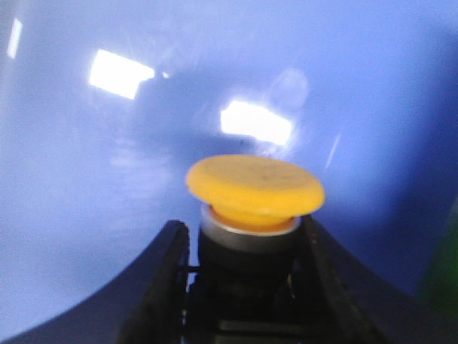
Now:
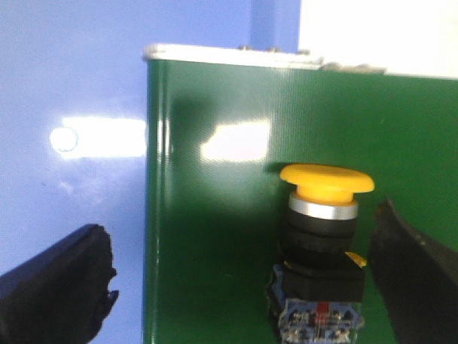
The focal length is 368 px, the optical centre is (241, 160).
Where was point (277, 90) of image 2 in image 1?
out of view
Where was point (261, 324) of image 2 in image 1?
out of view
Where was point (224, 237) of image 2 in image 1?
out of view
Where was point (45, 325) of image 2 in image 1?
on the gripper
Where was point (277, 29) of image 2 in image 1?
out of view
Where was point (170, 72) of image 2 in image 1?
out of view
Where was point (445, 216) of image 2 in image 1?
out of view
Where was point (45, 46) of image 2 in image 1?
out of view
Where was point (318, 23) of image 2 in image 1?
out of view
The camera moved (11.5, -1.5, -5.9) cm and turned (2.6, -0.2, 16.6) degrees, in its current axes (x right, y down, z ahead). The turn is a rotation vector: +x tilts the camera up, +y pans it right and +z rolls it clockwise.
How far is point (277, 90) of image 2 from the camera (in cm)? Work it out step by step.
In image 1: out of view, so can't triangulate
Depth by eye ≈ 17.1 cm
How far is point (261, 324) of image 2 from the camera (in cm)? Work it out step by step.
In image 1: out of view, so can't triangulate
Depth by eye ≈ 17.9 cm
